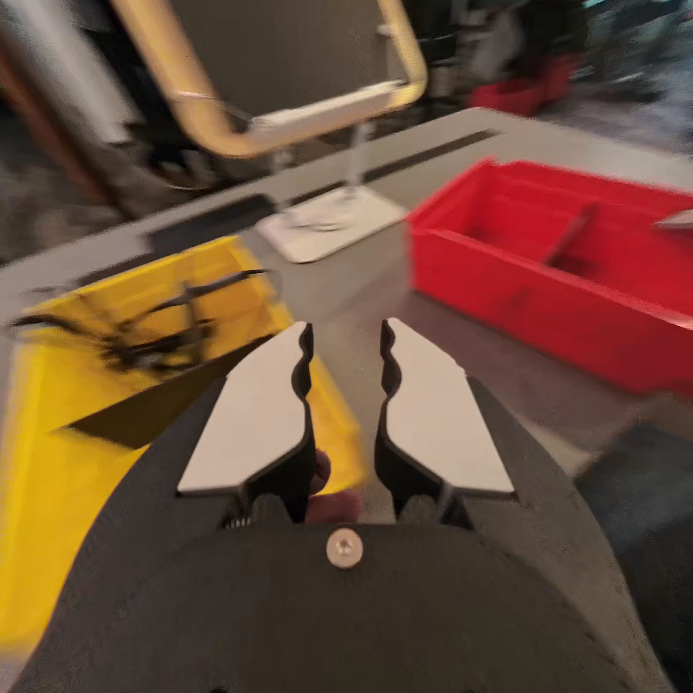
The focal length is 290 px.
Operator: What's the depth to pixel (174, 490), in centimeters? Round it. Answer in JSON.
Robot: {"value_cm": 6}
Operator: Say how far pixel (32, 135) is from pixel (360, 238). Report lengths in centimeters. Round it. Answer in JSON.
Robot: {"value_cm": 534}
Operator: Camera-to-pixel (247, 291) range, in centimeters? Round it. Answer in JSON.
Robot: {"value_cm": 37}
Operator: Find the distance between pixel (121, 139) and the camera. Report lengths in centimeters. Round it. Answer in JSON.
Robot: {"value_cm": 298}
